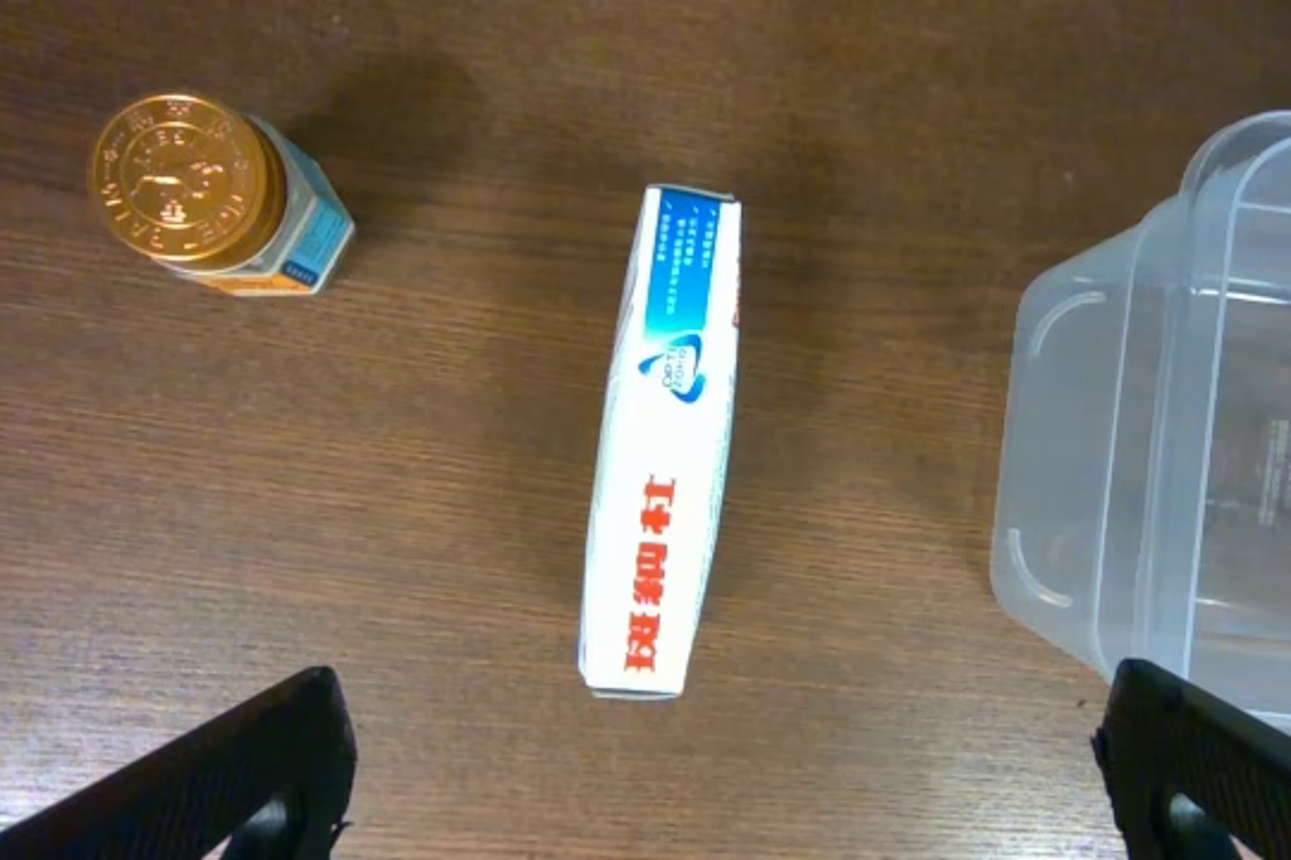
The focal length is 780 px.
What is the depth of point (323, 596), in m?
0.23
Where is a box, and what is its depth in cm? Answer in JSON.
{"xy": [663, 443], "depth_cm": 18.7}
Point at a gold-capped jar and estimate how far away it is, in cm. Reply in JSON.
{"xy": [194, 185], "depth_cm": 17.3}
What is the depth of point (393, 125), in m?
0.23
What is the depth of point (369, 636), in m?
0.23
